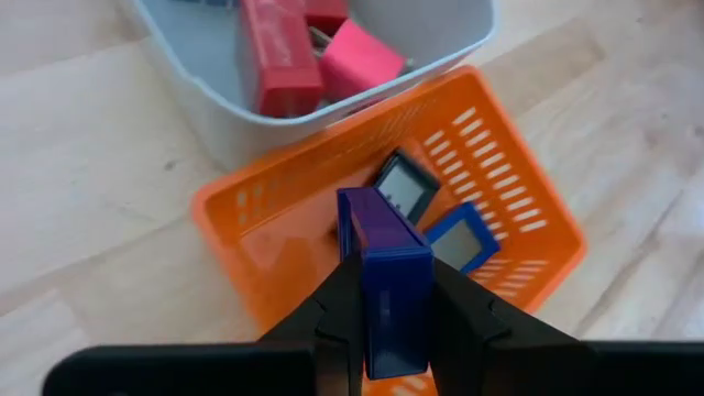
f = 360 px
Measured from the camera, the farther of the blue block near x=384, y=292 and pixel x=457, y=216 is pixel x=457, y=216.
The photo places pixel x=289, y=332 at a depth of 6 cm.
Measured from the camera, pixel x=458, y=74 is 18 cm away.
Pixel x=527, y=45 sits 30 cm from the camera.
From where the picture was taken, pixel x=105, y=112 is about 17 cm away.
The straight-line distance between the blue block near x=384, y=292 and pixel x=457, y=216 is 15 cm.
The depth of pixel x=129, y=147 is 17 cm.
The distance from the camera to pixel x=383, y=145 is 20 cm.
